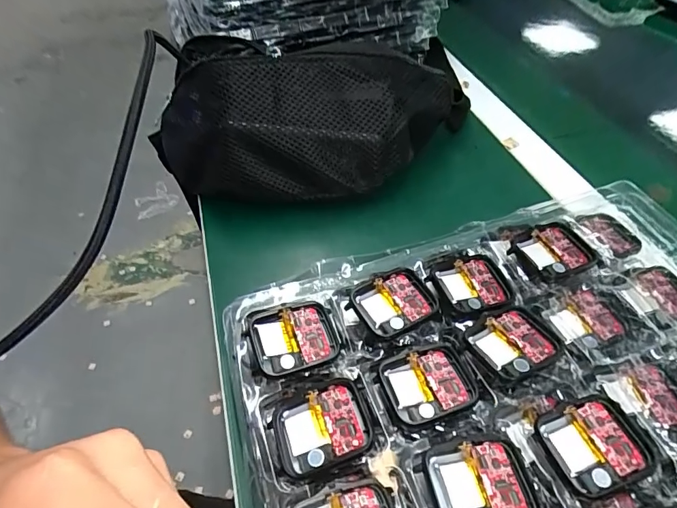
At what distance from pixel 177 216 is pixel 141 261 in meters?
0.179

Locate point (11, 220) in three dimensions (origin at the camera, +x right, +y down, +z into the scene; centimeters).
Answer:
(-108.0, -10.9, 142.4)

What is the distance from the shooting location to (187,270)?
1.225 m

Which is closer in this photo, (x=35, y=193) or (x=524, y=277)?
(x=524, y=277)

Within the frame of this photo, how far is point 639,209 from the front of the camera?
0.287 meters

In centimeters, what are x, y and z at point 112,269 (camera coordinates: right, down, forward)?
(-64.1, 4.4, 122.3)

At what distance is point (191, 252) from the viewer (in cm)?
126.0

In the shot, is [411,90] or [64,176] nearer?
[411,90]

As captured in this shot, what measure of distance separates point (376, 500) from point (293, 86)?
11.13 inches

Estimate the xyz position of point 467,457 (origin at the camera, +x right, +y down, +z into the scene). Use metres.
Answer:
(0.056, 0.089, 0.188)

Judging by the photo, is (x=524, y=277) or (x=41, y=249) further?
(x=41, y=249)

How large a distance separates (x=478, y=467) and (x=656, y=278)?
0.567ft

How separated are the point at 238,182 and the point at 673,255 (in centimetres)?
31.0

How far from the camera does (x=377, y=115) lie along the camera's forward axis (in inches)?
13.49

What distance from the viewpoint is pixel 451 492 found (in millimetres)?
179

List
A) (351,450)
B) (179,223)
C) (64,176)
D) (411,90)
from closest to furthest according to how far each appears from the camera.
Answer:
(351,450) → (411,90) → (179,223) → (64,176)

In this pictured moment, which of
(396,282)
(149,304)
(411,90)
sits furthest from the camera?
(149,304)

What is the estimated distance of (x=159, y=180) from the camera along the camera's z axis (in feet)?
4.611

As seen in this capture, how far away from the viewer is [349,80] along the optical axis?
34.7 centimetres

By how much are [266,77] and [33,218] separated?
1460 mm

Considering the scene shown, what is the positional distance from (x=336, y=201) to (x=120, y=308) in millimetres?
1007

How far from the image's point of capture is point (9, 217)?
142.6cm

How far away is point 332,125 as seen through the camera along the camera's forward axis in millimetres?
337
